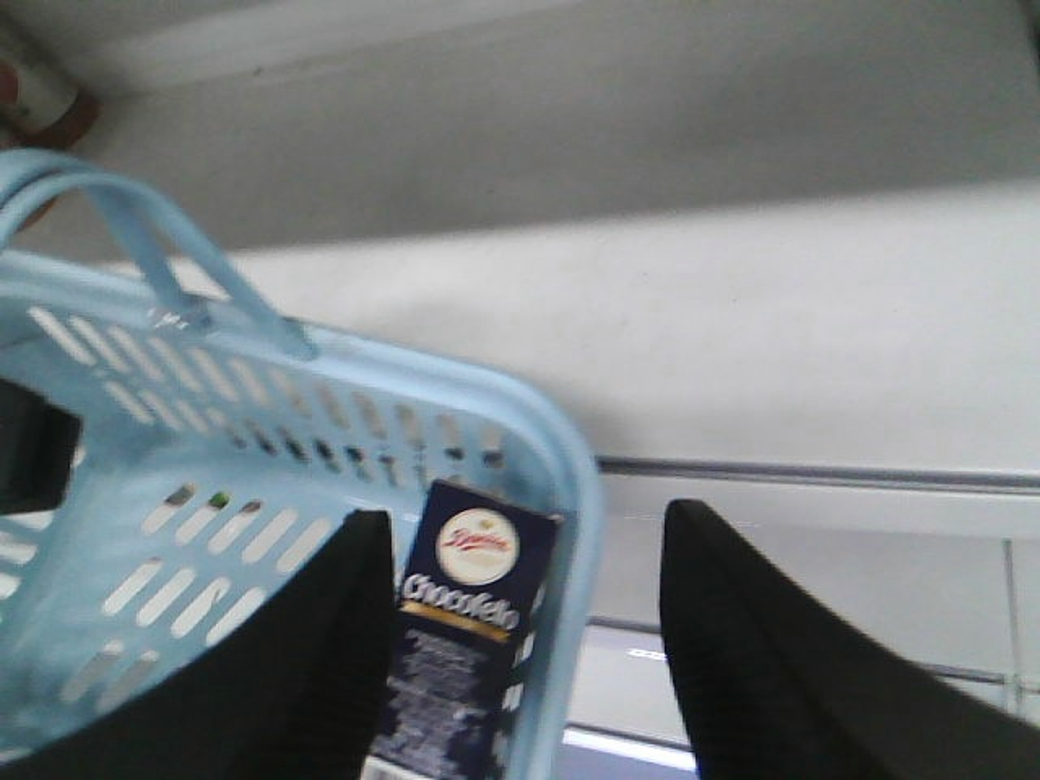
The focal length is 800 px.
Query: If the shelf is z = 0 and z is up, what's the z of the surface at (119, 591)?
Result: around 2.2 cm
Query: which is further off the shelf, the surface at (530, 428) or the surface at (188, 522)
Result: the surface at (530, 428)
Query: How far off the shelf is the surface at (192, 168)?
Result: around 0.0 cm
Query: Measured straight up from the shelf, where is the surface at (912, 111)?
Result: around 0.0 cm
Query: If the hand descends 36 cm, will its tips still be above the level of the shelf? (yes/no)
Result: no
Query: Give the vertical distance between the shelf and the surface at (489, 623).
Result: around 8.8 cm
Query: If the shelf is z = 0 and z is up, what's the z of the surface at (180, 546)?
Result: around 1.6 cm
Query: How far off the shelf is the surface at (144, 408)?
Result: around 6.1 cm
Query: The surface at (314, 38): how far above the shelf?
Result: around 1.9 cm
